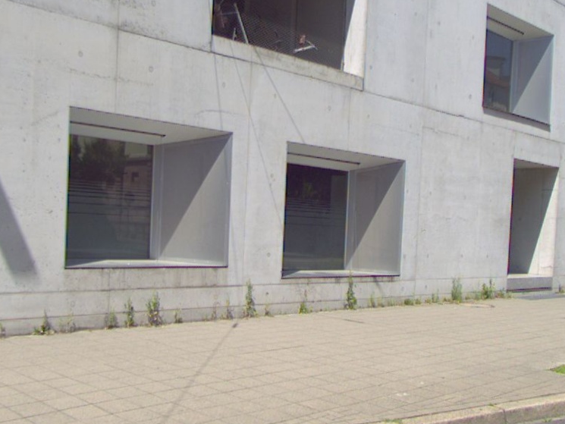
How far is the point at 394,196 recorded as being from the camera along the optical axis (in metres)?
14.3

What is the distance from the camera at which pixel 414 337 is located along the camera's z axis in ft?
33.5

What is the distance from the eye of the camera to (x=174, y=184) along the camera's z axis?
10.9 m

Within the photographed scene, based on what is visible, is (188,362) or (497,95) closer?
(188,362)

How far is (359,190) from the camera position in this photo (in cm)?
1422

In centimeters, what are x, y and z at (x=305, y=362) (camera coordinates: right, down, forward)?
(24, 156, 800)

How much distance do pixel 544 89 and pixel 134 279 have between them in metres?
12.6

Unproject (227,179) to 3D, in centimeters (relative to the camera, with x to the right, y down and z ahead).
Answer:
(-82, -46, 1112)

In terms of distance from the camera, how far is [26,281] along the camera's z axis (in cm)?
880

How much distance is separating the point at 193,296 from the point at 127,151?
3606 mm

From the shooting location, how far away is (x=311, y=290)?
41.1 ft

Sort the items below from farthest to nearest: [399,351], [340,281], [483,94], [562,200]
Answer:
[562,200] → [483,94] → [340,281] → [399,351]

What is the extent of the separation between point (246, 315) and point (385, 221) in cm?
406

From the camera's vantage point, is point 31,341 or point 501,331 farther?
point 501,331

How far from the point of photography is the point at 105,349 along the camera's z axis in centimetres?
809

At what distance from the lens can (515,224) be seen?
19986 millimetres

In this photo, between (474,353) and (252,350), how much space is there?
277 centimetres

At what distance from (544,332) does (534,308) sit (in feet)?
11.2

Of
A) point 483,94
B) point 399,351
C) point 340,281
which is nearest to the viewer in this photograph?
point 399,351

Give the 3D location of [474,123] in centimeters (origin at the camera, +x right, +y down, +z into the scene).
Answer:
(402, -178, 1618)

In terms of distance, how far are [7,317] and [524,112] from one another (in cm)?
1331

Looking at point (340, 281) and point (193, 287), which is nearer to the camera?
point (193, 287)

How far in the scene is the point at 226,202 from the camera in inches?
440
